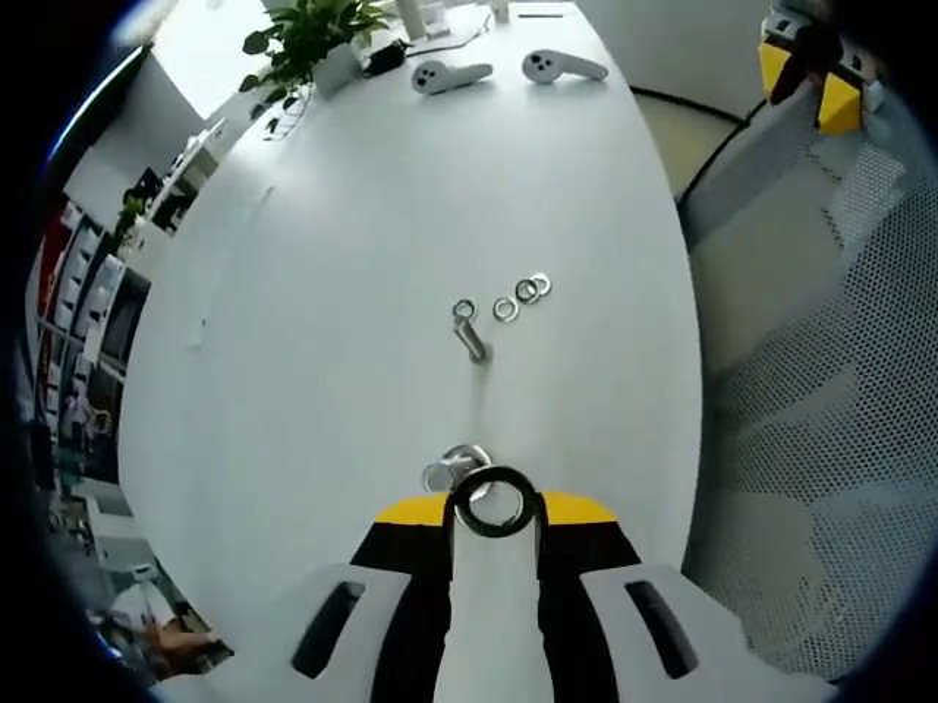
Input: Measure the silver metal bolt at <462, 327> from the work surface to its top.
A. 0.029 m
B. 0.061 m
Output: B
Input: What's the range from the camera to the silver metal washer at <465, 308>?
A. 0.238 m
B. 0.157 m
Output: A
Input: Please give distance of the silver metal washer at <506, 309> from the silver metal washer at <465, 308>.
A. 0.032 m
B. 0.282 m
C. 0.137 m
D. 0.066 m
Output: A
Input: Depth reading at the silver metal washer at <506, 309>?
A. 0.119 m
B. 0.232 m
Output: B
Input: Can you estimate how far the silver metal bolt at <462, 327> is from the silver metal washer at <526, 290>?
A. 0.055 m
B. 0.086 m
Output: B
